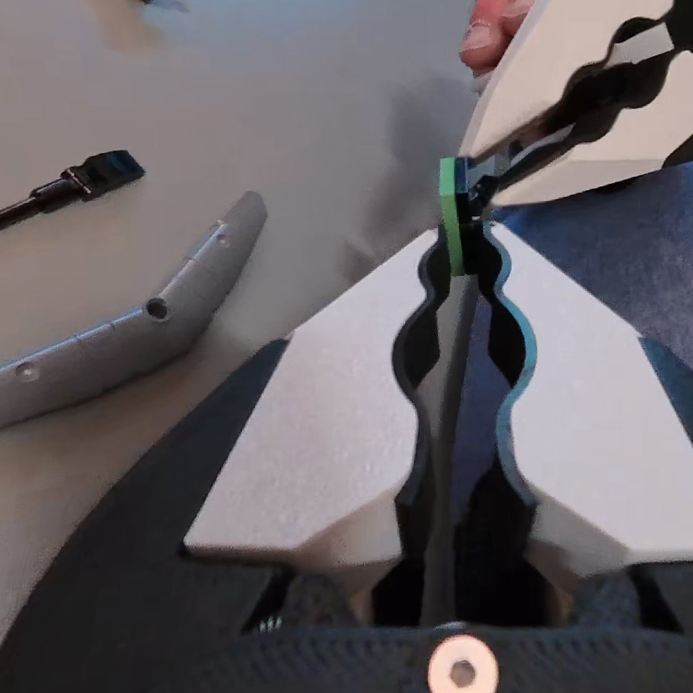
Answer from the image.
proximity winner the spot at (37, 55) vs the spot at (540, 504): the spot at (540, 504)
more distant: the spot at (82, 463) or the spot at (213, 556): the spot at (82, 463)
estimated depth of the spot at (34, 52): 17.1 centimeters
